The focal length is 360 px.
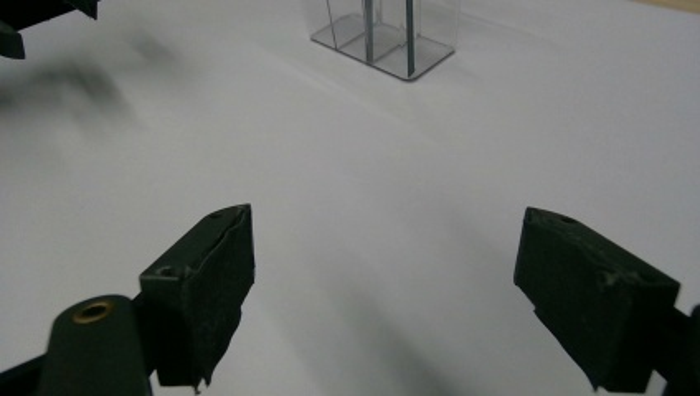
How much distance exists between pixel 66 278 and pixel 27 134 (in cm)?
18.4

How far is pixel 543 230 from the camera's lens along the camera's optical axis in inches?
3.30

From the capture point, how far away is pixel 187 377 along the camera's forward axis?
6.9cm

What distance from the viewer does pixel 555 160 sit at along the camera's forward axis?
204mm

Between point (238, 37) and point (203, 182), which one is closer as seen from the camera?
point (203, 182)

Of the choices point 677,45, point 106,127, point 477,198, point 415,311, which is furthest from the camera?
point 106,127

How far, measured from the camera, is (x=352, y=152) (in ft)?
0.76

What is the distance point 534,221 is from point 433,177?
12.4 centimetres

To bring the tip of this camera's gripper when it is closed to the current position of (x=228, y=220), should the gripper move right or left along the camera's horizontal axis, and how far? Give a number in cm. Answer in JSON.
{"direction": "left", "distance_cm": 3.8}

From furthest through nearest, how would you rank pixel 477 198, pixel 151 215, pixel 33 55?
1. pixel 33 55
2. pixel 151 215
3. pixel 477 198

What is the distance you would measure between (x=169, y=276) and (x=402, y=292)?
0.407ft

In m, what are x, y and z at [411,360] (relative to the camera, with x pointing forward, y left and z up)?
(0.151, -0.027, -0.068)

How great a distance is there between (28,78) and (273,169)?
1.104ft

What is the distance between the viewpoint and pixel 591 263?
7.1cm

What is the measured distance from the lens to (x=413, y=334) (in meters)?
0.16

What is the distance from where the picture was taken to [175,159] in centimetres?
25.7

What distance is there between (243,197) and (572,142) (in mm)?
201

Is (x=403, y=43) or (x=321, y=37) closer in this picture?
(x=403, y=43)

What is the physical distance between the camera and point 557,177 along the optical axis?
197mm

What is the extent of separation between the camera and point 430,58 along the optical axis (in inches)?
10.89

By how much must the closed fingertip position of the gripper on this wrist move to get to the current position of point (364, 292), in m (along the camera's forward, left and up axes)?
(0.060, 0.002, -0.037)

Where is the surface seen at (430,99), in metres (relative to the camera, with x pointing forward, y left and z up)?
(0.255, -0.058, 0.071)

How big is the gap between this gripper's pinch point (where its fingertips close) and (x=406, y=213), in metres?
0.09

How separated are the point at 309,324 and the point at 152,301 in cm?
11.2

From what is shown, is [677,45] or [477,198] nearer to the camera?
[477,198]

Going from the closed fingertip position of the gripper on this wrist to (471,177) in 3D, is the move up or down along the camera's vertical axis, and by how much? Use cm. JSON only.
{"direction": "up", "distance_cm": 2.1}

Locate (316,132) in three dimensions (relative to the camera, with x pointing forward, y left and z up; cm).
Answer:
(25.0, 2.3, 4.6)
